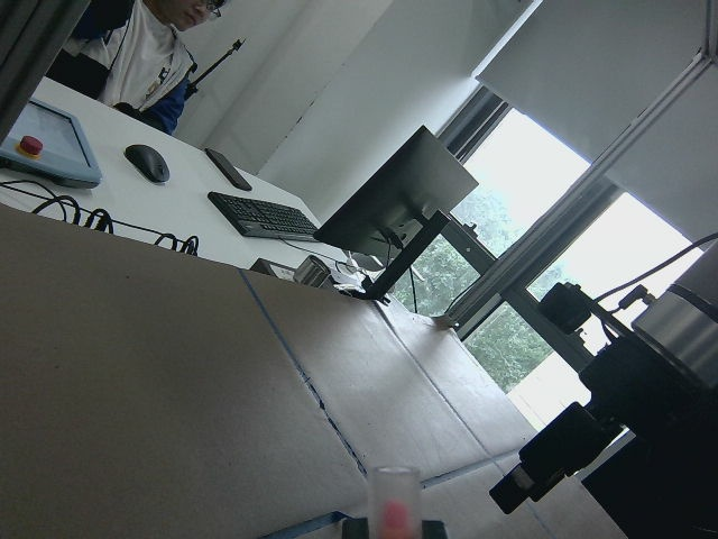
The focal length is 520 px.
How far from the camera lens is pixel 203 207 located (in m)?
1.17

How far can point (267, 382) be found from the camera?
62.4cm

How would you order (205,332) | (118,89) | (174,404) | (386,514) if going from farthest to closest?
(118,89)
(205,332)
(174,404)
(386,514)

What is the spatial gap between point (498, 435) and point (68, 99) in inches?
44.94

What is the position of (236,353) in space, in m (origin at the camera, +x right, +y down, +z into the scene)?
(-0.148, 0.097, 0.627)

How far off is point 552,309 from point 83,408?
39.5 centimetres

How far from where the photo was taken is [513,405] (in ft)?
4.31

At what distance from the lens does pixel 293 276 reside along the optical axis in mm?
1032

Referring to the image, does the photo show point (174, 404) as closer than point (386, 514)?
No

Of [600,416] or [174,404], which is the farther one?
[174,404]

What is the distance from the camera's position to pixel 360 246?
123.7cm

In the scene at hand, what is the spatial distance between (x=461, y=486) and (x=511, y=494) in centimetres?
39.5

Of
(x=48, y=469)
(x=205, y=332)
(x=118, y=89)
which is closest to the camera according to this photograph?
(x=48, y=469)

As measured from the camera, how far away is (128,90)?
151.3cm

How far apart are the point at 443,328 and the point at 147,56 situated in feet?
3.80

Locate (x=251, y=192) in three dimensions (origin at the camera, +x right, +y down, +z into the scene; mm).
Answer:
(-309, -229, 1496)

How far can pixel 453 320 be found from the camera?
56.73 inches

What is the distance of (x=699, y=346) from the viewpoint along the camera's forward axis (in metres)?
0.39

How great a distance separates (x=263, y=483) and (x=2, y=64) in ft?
1.39

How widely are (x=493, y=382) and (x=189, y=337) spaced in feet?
3.14

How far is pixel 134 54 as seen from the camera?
4.900 ft

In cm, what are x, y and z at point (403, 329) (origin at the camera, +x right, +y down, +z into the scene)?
(9.6, 12.6, 115.1)

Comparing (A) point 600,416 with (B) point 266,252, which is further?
(B) point 266,252
